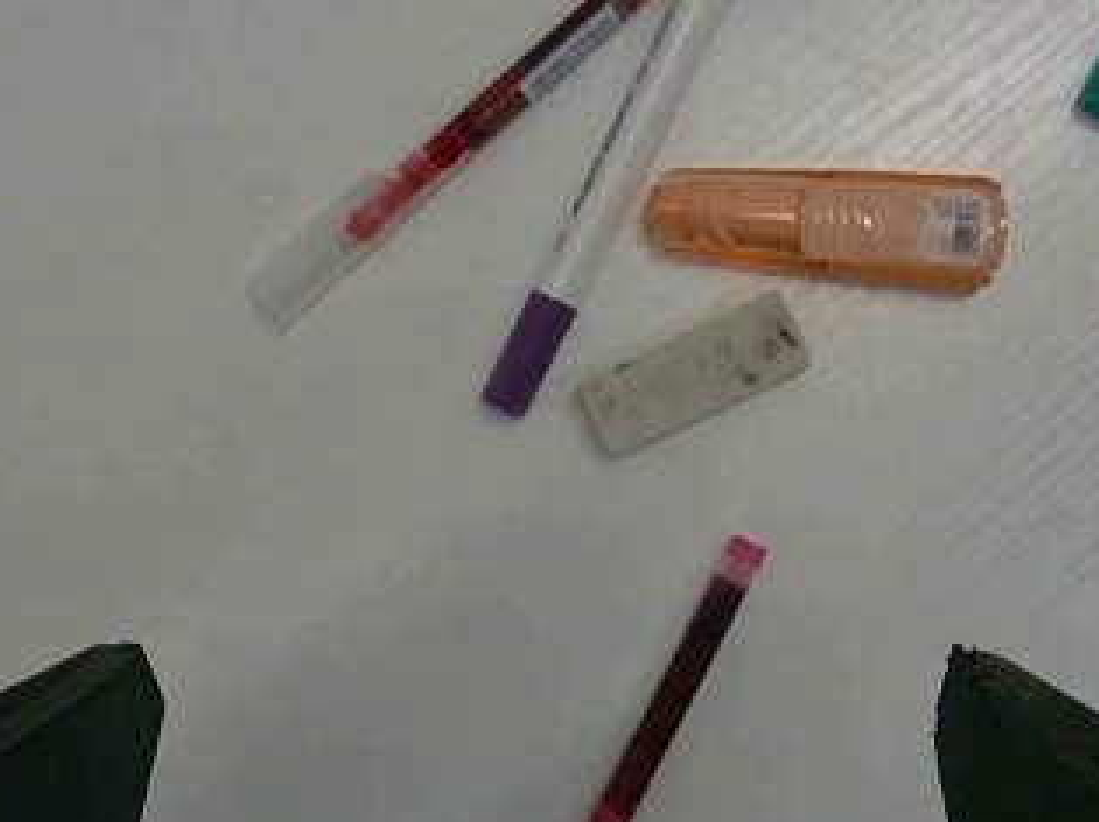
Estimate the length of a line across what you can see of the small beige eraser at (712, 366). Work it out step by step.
Real size ≈ 5.3 cm
Endpoints: (597, 422), (796, 326)
Size in pixels = sqrt((796 - 597)^2 + (422 - 326)^2) = 221 px
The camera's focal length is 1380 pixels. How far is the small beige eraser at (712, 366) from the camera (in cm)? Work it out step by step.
Distance from the camera = focal length * real size / size in pixels = 1380 * 5.3 / 221 = 33.1 cm
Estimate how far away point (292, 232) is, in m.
0.344
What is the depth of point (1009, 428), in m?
0.337
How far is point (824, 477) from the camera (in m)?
0.340
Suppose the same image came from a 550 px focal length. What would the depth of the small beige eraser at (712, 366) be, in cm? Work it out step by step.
Distance from the camera = focal length * real size / size in pixels = 550 * 5.3 / 221 = 13.2 cm
